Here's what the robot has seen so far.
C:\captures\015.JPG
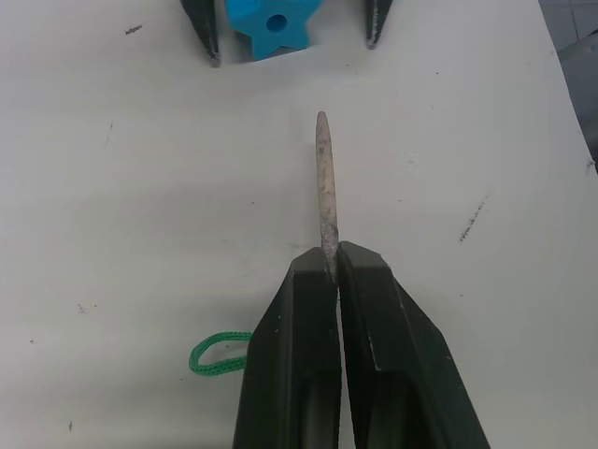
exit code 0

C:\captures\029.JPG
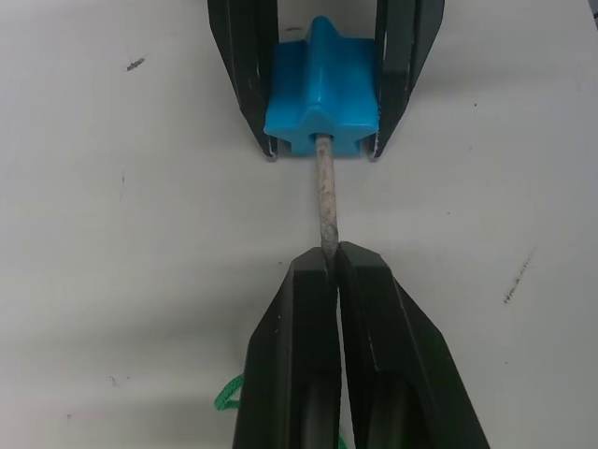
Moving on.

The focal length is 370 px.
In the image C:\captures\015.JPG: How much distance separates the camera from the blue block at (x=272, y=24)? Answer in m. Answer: 0.131 meters
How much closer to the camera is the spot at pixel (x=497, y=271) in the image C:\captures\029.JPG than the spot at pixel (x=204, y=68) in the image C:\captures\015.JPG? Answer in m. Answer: 0.029 meters
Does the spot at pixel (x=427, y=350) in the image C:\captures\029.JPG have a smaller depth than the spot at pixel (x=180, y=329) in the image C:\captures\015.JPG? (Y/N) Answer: Y
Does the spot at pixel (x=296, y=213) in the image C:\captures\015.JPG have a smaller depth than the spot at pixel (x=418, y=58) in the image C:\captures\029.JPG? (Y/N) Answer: N
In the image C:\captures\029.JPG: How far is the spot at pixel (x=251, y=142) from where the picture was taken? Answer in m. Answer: 0.130 meters
